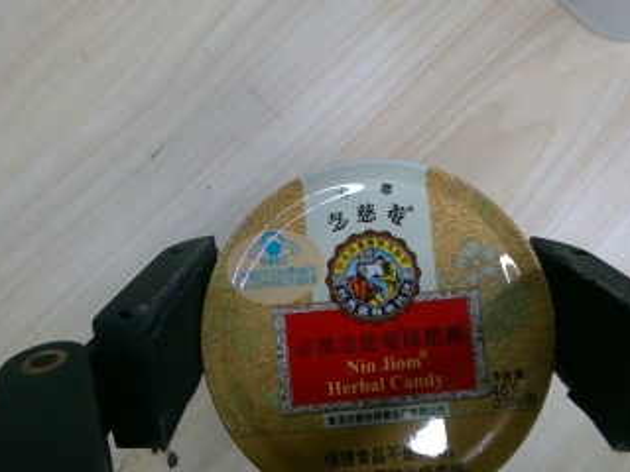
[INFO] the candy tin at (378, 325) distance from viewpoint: 7.6 cm
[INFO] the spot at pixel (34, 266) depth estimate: 17.6 cm
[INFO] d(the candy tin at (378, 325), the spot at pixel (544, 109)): 14.7 cm
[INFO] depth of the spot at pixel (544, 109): 17.4 cm
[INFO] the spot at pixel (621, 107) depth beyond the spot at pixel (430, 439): 9.9 cm
